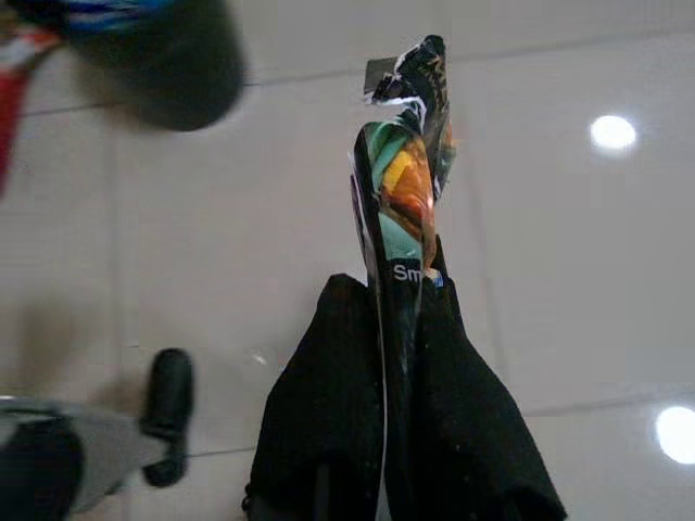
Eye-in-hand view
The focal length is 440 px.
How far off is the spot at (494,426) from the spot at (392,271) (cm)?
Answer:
about 3.0 cm
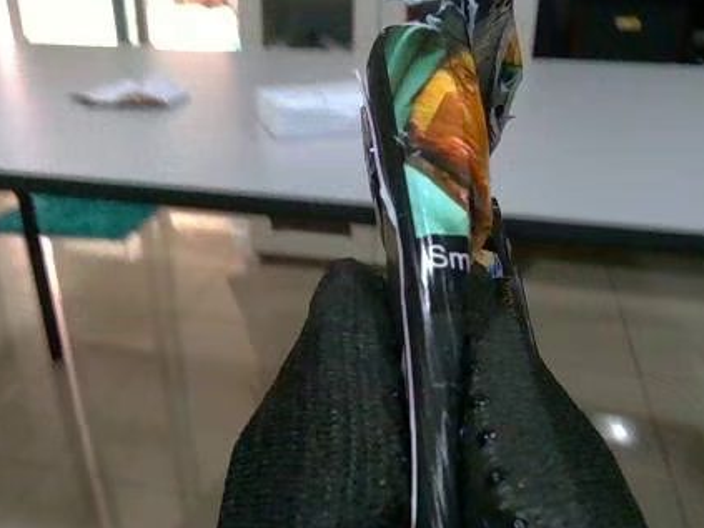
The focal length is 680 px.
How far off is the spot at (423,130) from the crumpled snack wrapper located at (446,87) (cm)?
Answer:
about 1.0 cm
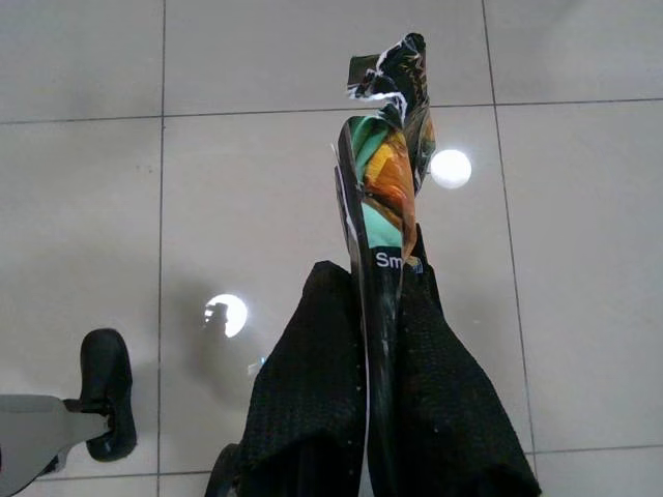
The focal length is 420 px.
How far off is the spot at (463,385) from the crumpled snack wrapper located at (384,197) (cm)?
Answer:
about 4.0 cm
